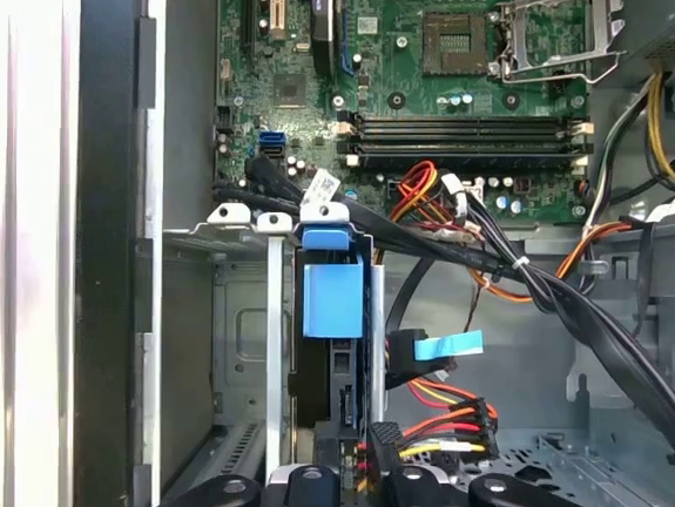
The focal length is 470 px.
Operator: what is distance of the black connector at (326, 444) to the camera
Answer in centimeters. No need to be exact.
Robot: Approximately 14 centimeters.
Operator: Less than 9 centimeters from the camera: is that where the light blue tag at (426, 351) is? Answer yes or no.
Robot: no
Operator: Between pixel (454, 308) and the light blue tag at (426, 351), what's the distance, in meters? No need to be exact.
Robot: Estimated: 0.18 meters.
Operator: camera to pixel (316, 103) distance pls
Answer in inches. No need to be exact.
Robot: Depth: 12 inches.
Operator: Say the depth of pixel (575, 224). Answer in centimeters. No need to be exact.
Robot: Depth: 32 centimeters.
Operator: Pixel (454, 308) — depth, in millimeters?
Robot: Roughly 323 millimeters.
